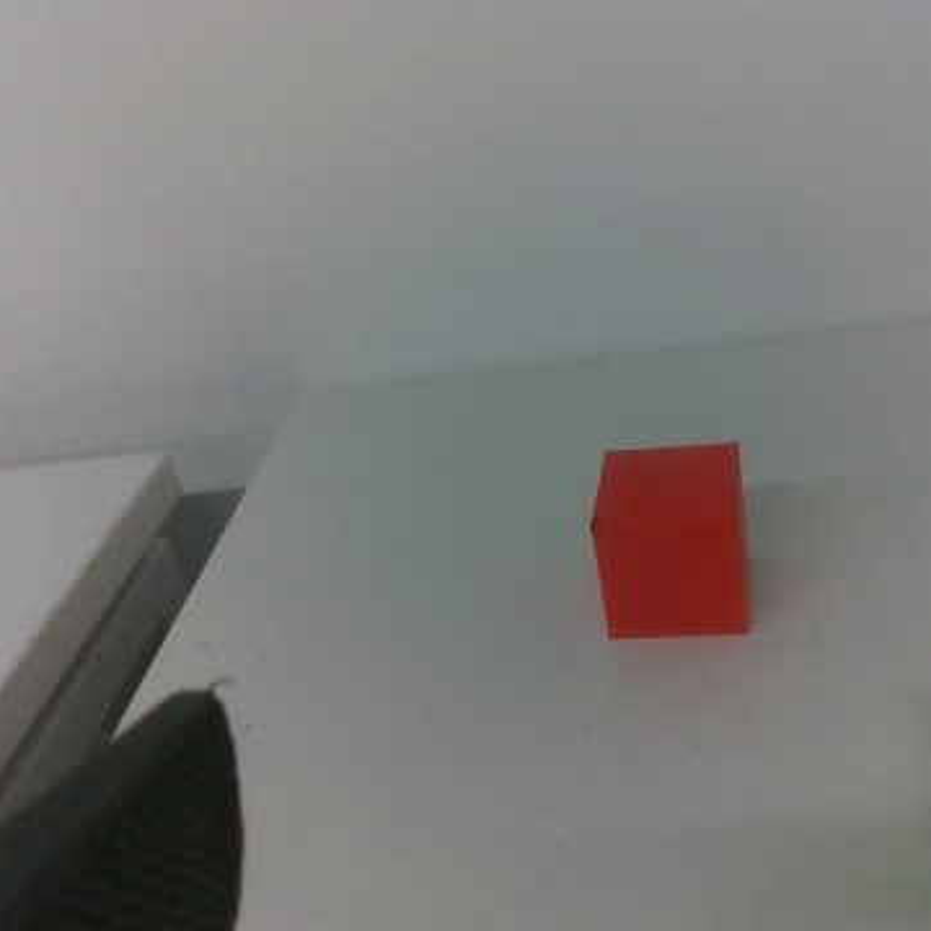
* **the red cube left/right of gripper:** Right
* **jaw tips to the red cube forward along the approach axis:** 25 cm
